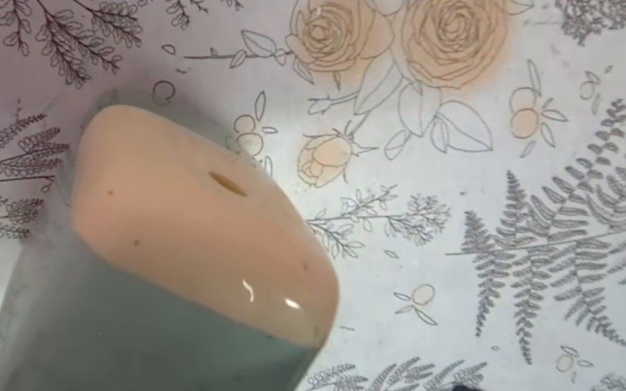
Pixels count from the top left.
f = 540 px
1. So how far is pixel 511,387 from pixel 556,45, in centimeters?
~12.6 cm
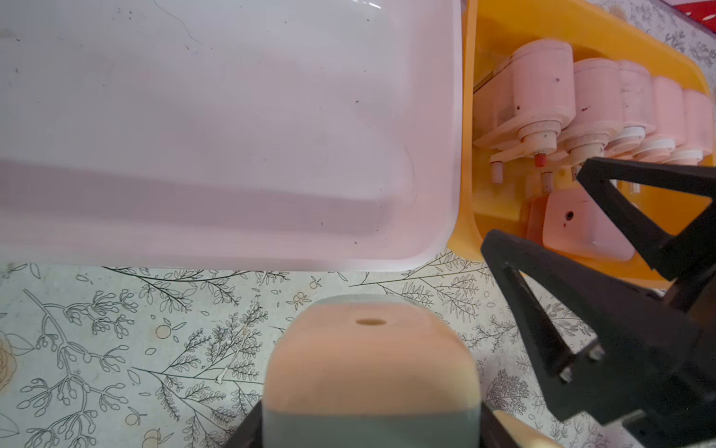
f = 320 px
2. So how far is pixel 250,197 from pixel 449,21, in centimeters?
~20.5 cm
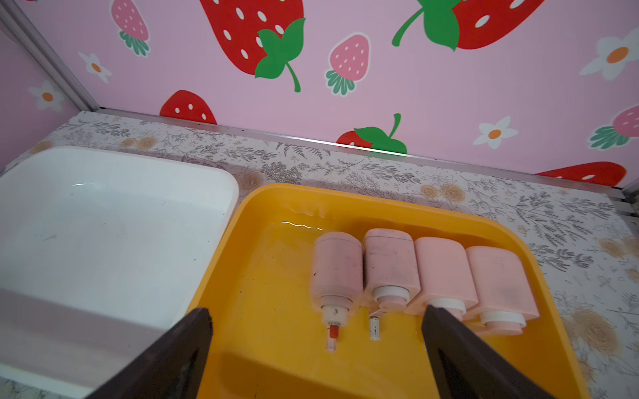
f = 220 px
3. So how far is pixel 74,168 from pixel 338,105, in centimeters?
~47.1 cm
